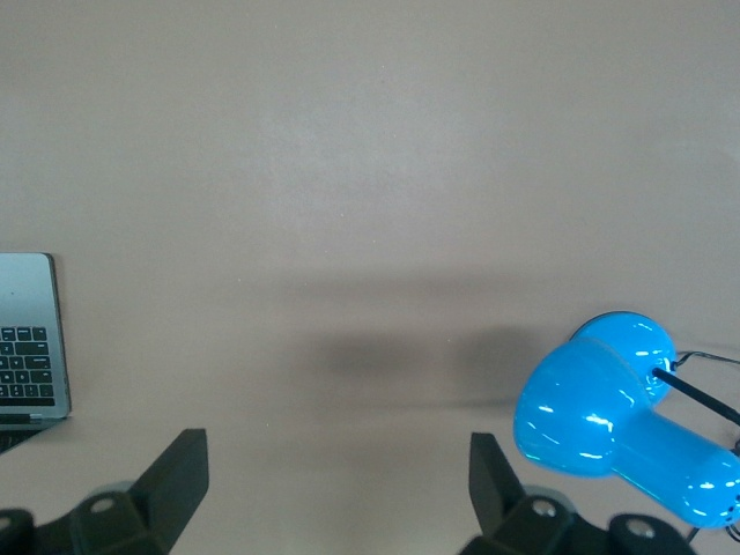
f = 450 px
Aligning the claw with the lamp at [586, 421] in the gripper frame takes 16.8cm to the right and 6.2cm down.
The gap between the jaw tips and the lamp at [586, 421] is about 23.4cm.
